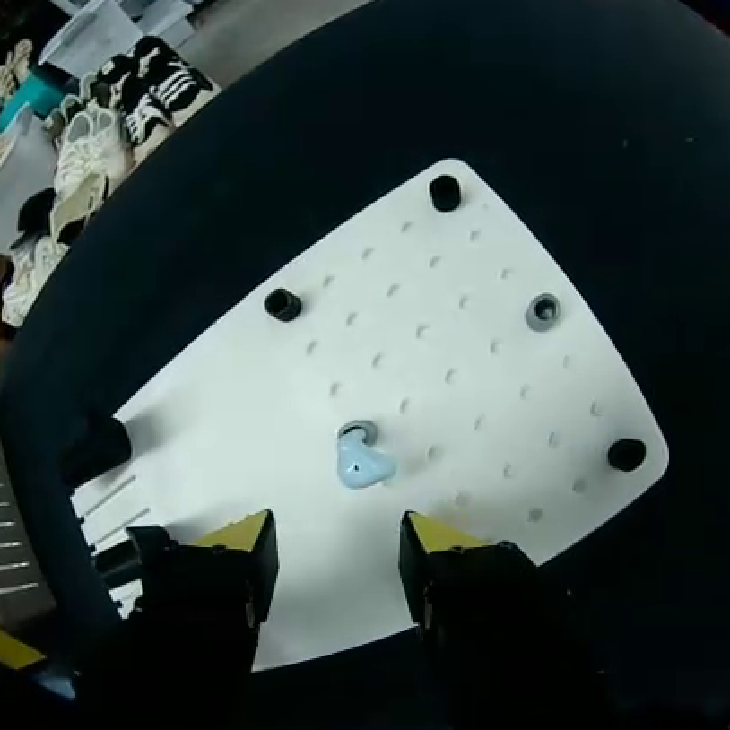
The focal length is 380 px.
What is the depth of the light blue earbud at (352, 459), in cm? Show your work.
Real size ≈ 1.3 cm
Endpoints: (338, 468), (375, 447)
Size in pixels = √((375 − 338)² + (468 − 447)²) = 43 px
Distance from the camera = focal length × real size ÷ size in pixels = 380 × 1.3 ÷ 43 = 11.5 cm
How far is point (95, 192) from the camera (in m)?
0.55
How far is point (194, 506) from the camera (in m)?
0.16
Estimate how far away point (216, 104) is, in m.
0.21
